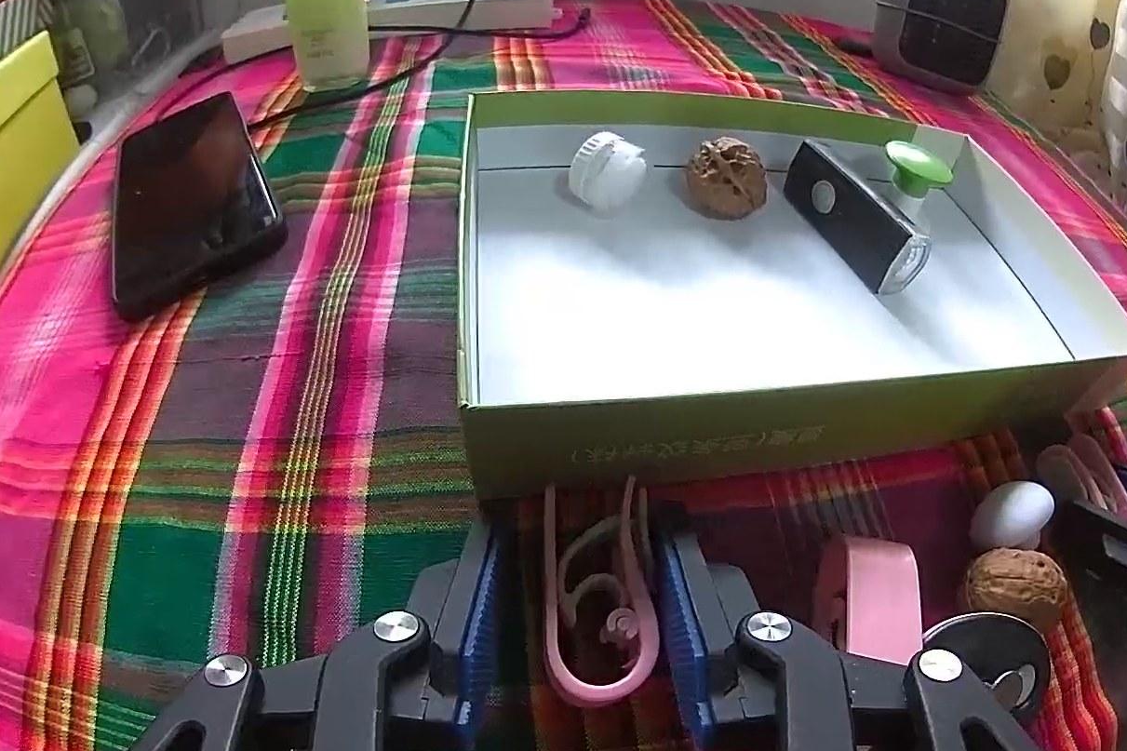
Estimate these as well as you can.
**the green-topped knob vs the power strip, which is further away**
power strip

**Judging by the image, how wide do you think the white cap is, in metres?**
0.026

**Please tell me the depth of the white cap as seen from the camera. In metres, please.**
0.187

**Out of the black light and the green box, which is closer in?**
green box

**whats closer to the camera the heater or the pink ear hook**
pink ear hook

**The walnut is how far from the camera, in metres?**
0.192

